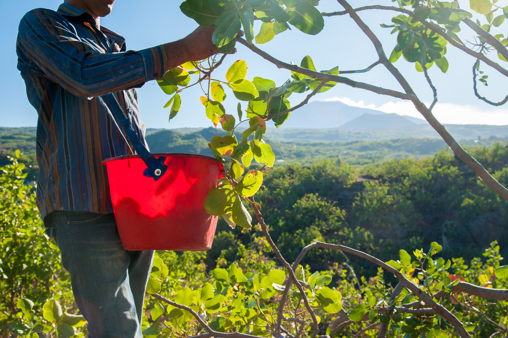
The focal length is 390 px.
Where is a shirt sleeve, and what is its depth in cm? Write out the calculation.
Position in the image: (83, 59)
Opposite edges: (18, 36), (159, 77)
Span in pixels = sqrt((159 - 18)^2 + (77 - 36)^2) = 147 px
True span ≈ 45.6 cm
Depth = focal length * true span / span in pixels = 390 * 45.6 / 147 = 121.0 cm
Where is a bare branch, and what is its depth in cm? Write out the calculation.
Position in the image: (323, 75)
Opposite edges: (236, 40), (410, 98)
Span in pixels = sqrt((410 - 236)^2 + (98 - 40)^2) = 183 px
True span ≈ 62.2 cm
Depth = focal length * true span / span in pixels = 390 * 62.2 / 183 = 132.6 cm
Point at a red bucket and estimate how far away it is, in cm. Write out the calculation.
Position in the image: (164, 202)
Opposite edges: (111, 194), (217, 217)
Span in pixels = sqrt((217 - 111)^2 + (217 - 194)^2) = 108 px
True span ≈ 34.8 cm
Depth = focal length * true span / span in pixels = 390 * 34.8 / 108 = 125.7 cm
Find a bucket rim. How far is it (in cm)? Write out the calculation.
Position in the image: (160, 155)
Opposite edges: (102, 160), (216, 158)
Span in pixels = sqrt((216 - 102)^2 + (160 - 158)^2) = 114 px
True span ≈ 35.0 cm
Depth = focal length * true span / span in pixels = 390 * 35.0 / 114 = 119.7 cm
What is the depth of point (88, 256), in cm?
128.9
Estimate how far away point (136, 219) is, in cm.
126.0
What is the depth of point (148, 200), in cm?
124.9
